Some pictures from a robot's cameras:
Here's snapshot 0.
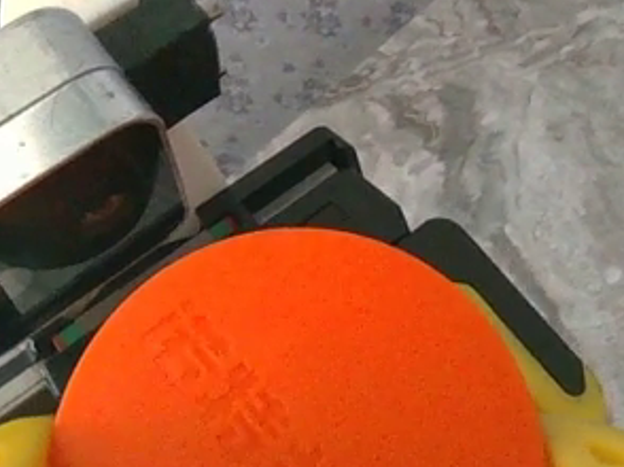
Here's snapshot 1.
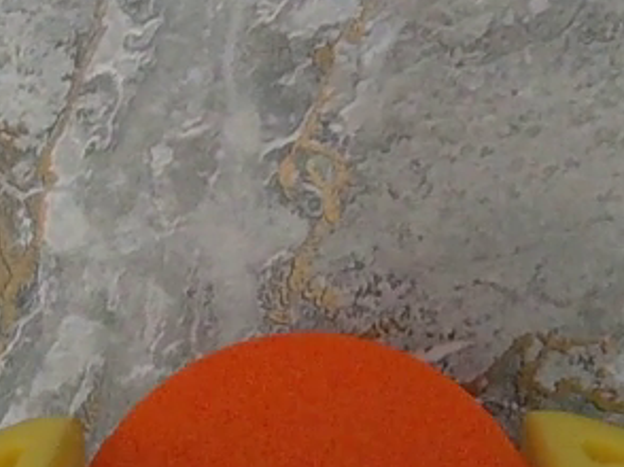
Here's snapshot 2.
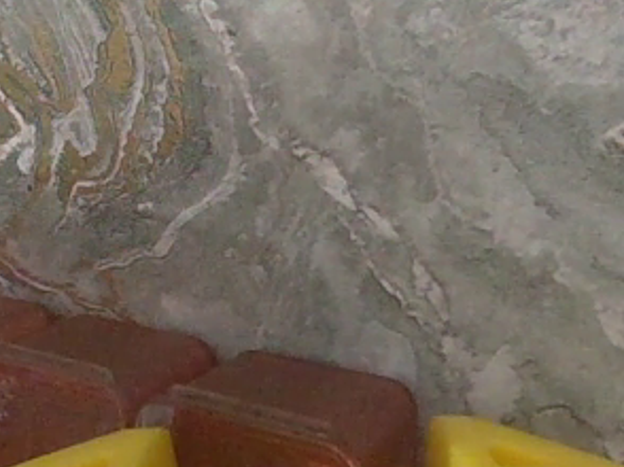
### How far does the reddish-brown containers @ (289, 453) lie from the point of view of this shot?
9.0 cm

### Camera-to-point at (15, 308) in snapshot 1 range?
12.2 cm

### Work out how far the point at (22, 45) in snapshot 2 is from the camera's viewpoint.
12.4 cm

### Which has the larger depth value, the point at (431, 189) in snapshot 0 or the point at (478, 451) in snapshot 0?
the point at (431, 189) in snapshot 0

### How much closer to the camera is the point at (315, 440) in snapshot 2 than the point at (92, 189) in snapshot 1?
3.2 cm

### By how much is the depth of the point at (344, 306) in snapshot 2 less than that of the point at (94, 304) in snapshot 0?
5.0 cm

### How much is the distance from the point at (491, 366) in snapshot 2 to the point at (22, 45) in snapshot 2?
8.2 cm

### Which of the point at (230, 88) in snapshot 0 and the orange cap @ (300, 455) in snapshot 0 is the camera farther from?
the point at (230, 88) in snapshot 0

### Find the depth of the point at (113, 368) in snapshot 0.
8.3 cm

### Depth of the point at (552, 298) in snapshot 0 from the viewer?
49.2 cm

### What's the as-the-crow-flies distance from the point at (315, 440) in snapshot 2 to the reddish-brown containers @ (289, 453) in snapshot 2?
0.3 cm

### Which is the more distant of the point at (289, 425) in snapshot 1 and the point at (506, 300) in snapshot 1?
the point at (506, 300) in snapshot 1

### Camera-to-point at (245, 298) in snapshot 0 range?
8.5 cm

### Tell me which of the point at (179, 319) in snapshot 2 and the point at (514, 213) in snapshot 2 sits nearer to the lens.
the point at (514, 213) in snapshot 2

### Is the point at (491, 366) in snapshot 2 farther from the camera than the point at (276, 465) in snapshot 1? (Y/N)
Y

